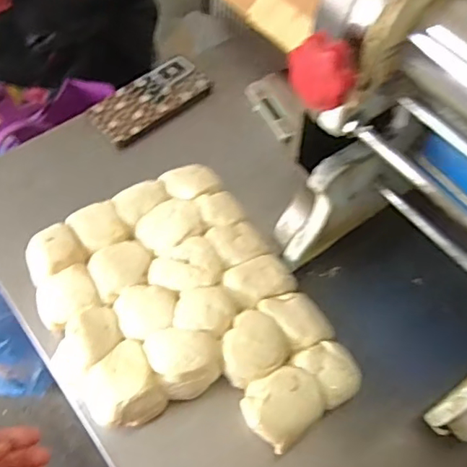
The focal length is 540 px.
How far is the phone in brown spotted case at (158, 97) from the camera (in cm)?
73.5
